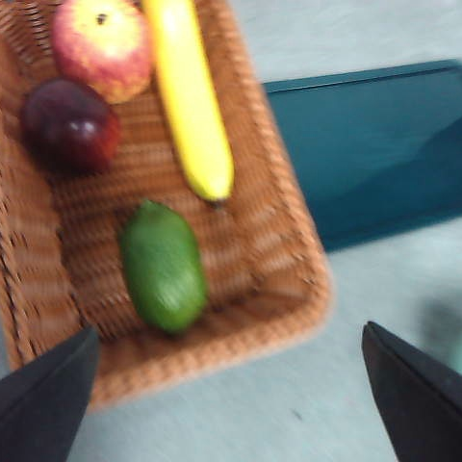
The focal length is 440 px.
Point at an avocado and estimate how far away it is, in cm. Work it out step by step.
Pixel: (162, 267)
Edges: (148, 200), (175, 332)
Size in the image = √((175 - 148)² + (332 - 200)²) = 135 px
True size ≈ 8.7 cm
Distance = focal length · true size / size in the image = 440 · 8.7 / 135 = 28.4 cm
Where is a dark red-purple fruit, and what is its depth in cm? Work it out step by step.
Pixel: (69, 124)
Edges: (52, 170), (85, 87)
Size in the image = √((85 - 52)² + (170 - 87)²) = 89 px
True size ≈ 6.0 cm
Distance = focal length · true size / size in the image = 440 · 6.0 / 89 = 29.7 cm
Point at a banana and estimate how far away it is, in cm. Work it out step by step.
Pixel: (186, 96)
Edges: (163, 105), (215, 92)
Size in the image = √((215 - 163)² + (105 - 92)²) = 54 px
True size ≈ 4.0 cm
Distance = focal length · true size / size in the image = 440 · 4.0 / 54 = 32.6 cm
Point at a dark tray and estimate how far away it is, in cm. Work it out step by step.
Pixel: (390, 144)
Edges: (377, 69), (422, 226)
Size in the image = √((422 - 377)² + (226 - 69)²) = 163 px
True size ≈ 16.1 cm
Distance = focal length · true size / size in the image = 440 · 16.1 / 163 = 43.5 cm
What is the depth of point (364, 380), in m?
0.338
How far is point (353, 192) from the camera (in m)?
0.383
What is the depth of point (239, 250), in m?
0.335
